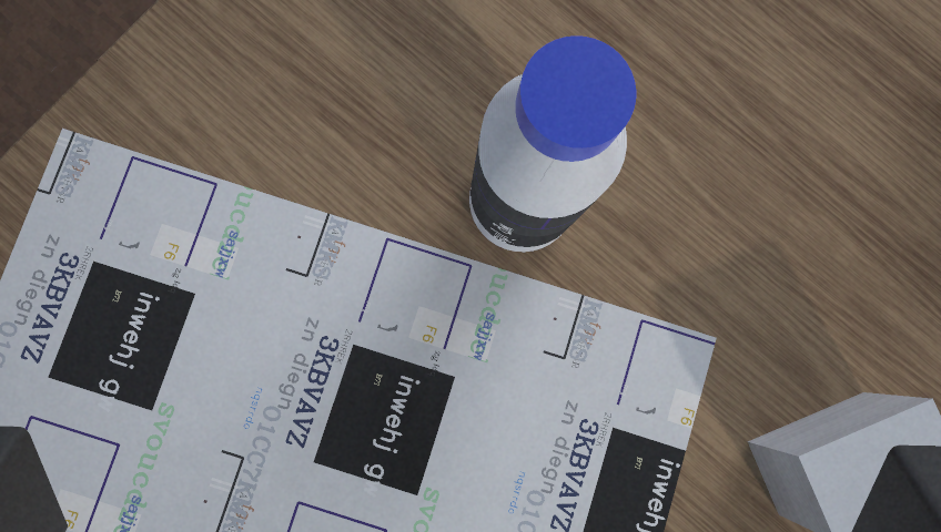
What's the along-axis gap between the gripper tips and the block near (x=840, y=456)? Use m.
0.122
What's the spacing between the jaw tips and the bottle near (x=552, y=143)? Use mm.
110
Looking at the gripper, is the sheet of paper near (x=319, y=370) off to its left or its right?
left
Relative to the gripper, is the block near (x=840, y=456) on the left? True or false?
false
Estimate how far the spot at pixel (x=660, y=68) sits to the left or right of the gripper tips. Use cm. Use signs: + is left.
-8.6
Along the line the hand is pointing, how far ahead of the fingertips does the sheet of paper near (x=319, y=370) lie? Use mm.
168
